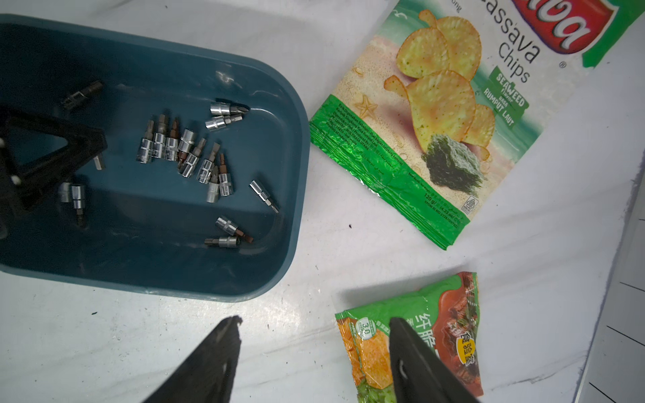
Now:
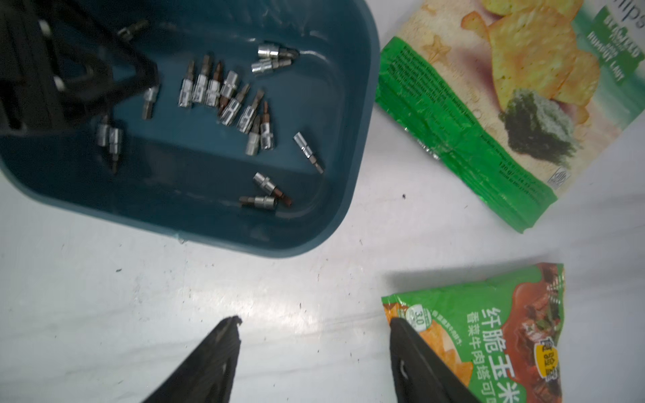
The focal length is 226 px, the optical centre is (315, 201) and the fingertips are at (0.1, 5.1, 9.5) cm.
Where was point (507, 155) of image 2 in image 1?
[430, 188]
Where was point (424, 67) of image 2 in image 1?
[357, 121]
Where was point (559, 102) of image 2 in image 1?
[467, 144]
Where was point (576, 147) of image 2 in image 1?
[482, 178]
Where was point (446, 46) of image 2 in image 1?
[373, 103]
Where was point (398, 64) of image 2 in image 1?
[335, 119]
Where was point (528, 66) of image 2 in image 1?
[441, 116]
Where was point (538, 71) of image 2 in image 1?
[449, 120]
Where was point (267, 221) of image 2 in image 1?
[232, 258]
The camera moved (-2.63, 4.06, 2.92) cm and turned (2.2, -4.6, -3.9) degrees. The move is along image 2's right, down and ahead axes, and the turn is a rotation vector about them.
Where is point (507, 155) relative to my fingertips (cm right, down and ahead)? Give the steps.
Match in image 1: (430, 188)
Lens distortion: small
Corrected for the turn = (430, 188) rotated by (-2.2, 4.6, 3.9) degrees = (454, 205)
Disparity in x = 454 − 507 = -53 px
Pixels from centre = 454 − 315 = 139 px
Depth = (focal length × move right − pixels from centre × move ahead) / disparity = (226 × (-2.63) − 139 × 2.92) / (-53) = (-594.38 − 405.88) / (-53) = -1000.26 / (-53) = 18.9 cm
Right of the camera ≈ 16.1 cm
Down from the camera ≈ -3.6 cm
From the fingertips = (right, down, depth) − fingertips = (16.1, -3.6, 18.9) − (0.1, 5.1, 9.5) = (16.0, -8.7, 9.4) cm
Between the fingers? no
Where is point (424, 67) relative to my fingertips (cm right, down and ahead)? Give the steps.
Match in image 1: (357, 121)
Lens distortion: small
Corrected for the turn = (357, 121) rotated by (-2.2, 4.6, 3.9) degrees = (381, 133)
Disparity in y = 133 − 67 = 66 px
Pixels from centre = 133 − 201 = -68 px
Depth = (focal length × move down − pixels from centre × move ahead) / disparity = (226 × 4.06 − (-68) × 2.92) / 66 = (917.56 − (-198.56)) / 66 = 1116.12 / 66 = 16.9 cm
Right of the camera ≈ 8.2 cm
Down from the camera ≈ -9.3 cm
From the fingertips = (right, down, depth) − fingertips = (8.2, -9.3, 16.9) − (0.1, 5.1, 9.5) = (8.1, -14.4, 7.4) cm
Between the fingers? no
